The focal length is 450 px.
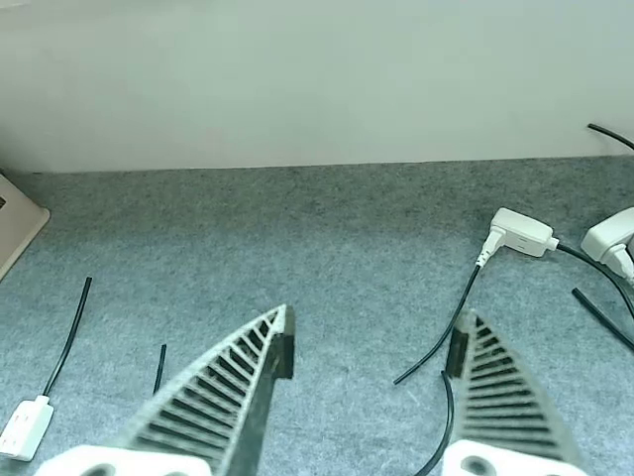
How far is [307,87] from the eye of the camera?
0.441 metres

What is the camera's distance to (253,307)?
17.40 inches

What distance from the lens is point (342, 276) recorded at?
43.8cm

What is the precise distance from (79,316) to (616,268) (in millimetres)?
524

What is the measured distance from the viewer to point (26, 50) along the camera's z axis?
469 millimetres

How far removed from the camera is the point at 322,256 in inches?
17.99

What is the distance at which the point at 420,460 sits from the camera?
1.087 feet

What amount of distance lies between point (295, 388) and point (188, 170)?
0.337 metres

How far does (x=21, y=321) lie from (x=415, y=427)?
0.450 m

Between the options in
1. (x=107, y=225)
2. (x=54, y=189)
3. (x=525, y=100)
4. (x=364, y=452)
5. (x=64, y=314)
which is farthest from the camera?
(x=54, y=189)

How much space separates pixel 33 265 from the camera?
559 millimetres

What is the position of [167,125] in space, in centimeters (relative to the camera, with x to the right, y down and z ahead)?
(-18.8, -13.3, 52.6)

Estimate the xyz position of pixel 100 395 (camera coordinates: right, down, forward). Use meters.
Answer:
(-0.216, 0.149, 0.427)

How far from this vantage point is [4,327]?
1.670 feet

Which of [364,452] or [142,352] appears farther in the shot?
[142,352]

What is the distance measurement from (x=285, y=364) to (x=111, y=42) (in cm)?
43.9

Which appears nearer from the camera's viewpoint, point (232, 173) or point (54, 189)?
point (232, 173)

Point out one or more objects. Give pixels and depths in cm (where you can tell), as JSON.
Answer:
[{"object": "wall", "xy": [298, 80], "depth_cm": 43.6}, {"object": "loose cord", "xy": [434, 350]}]
